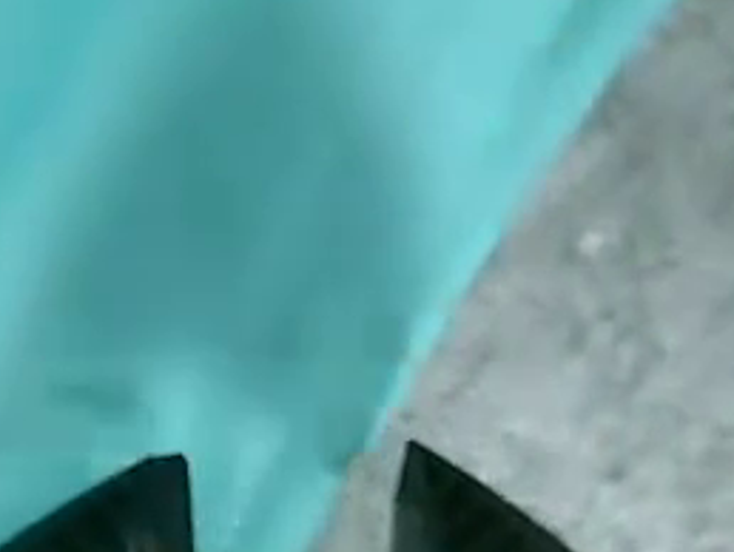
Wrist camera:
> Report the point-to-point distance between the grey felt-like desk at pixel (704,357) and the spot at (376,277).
3.7 centimeters
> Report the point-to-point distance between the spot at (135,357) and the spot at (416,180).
3.3 centimeters
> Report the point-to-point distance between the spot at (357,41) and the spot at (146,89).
1.9 centimeters
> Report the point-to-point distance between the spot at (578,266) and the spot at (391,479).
3.1 centimeters
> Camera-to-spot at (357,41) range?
11.2 centimeters
